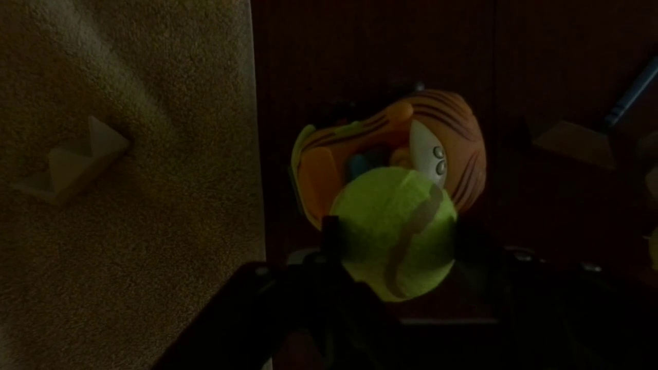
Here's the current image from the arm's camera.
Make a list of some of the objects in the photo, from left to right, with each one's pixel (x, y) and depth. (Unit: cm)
- beige towel: [108, 278]; 25.0 cm
- orange Garfield toy: [435, 134]; 20.7 cm
- blue handled brush: [639, 84]; 27.1 cm

